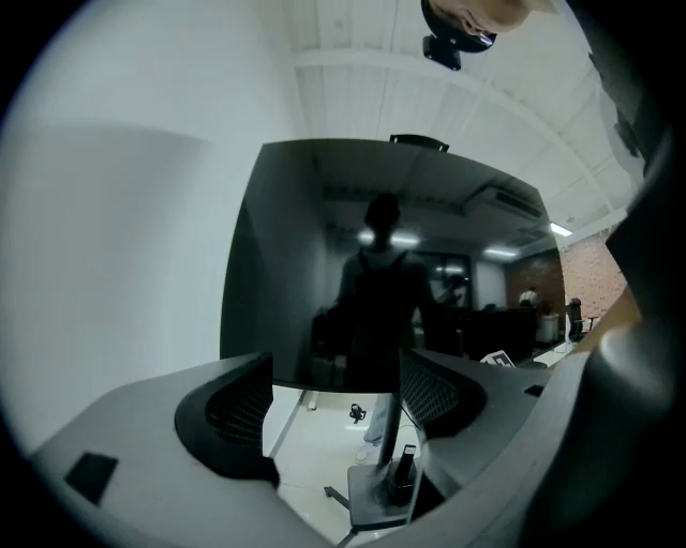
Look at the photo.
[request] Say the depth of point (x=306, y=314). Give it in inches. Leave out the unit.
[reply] 12.7
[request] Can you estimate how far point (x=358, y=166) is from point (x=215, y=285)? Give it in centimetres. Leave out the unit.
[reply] 59.0
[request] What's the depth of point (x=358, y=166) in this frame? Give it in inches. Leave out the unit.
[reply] 16.7
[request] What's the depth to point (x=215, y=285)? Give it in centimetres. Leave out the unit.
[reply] 45.9
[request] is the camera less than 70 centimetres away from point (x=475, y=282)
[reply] Yes.
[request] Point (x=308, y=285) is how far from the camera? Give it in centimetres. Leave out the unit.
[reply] 34.0
